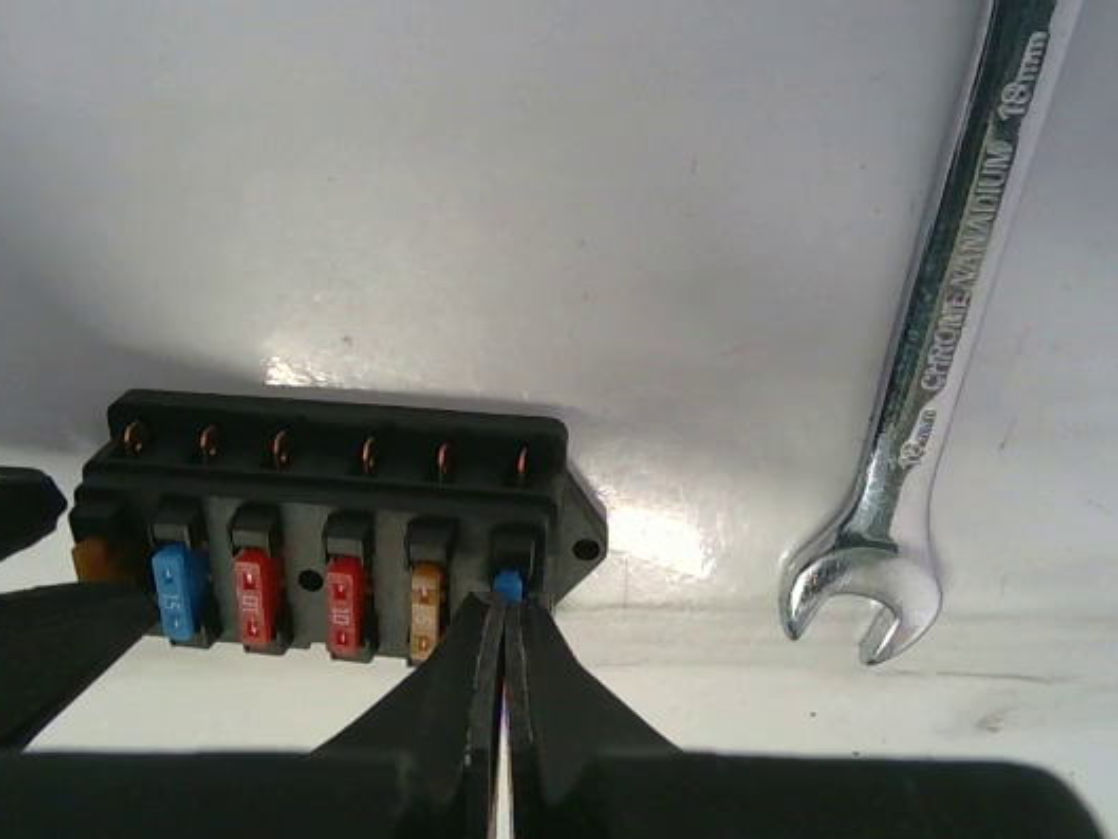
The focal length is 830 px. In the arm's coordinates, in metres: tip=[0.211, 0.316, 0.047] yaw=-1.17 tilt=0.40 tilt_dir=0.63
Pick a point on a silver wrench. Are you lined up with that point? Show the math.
Silver wrench: pixel (873, 550)
Going straight down, the gripper lands at: (511, 513)
Error right in the image ~ 0.078 m
Error up in the image ~ -0.004 m
Image right, in the arm's axes = (cos(yaw), sin(yaw)) = (cos(-1.17), sin(-1.17)) = (0.390, -0.921)
Image up, in the arm's axes = (-sin(yaw), cos(yaw)) = (0.921, 0.390)
Move = error right * image right + error up * image up = 0.078 * (0.390, -0.921) + (-0.004) * (0.921, 0.390) = (0.027, -0.073) m
Target = tip + move = (0.211, 0.316) + (0.027, -0.073) = (0.238, 0.243) m
Length of the move = sqrt(0.027**2 + (-0.073)**2) = 0.078 m
Lined up (within 0.02 m)? 0.078 >= 0.02, so no
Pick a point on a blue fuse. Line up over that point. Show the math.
Blue fuse: pixel (178, 565)
Going straight down, the gripper lands at: (511, 513)
Error right in the image ~ -0.057 m
Error up in the image ~ 0.007 m (measured parallel to the ground, though from here the point appears below the landing spot)
Image right, in the arm's axes = (cos(yaw), sin(yaw)) = (cos(-1.17), sin(-1.17)) = (0.390, -0.921)
Image up, in the arm's axes = (-sin(yaw), cos(yaw)) = (0.921, 0.390)
Move = error right * image right + error up * image up = -0.057 * (0.390, -0.921) + 0.007 * (0.921, 0.390) = (-0.016, 0.055) m
Target = tip + move = (0.211, 0.316) + (-0.016, 0.055) = (0.195, 0.371) m
Length of the move = sqrt((-0.016)**2 + 0.055**2) = 0.057 m
Lined up to begin with (within 0.02 m)? 0.057 >= 0.02, so no
